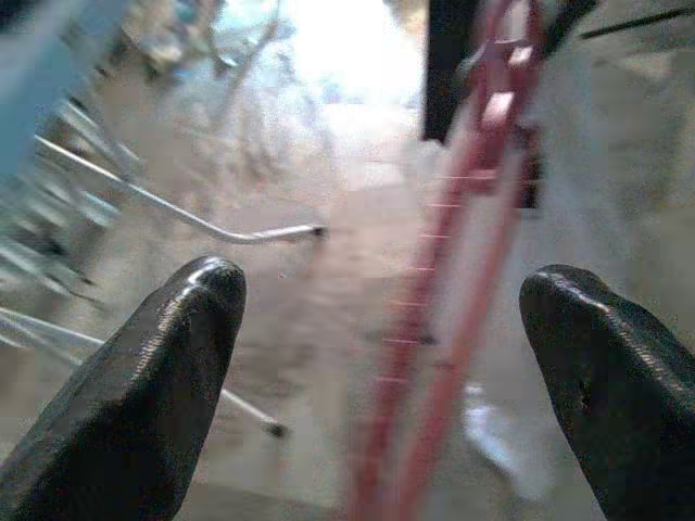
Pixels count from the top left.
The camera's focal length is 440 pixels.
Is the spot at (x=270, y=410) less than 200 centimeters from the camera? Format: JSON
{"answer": true}
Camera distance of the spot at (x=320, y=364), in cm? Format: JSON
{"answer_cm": 93.2}
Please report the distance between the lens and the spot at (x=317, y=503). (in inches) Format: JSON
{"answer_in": 32.2}
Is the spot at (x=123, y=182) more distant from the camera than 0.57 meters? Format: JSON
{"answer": true}
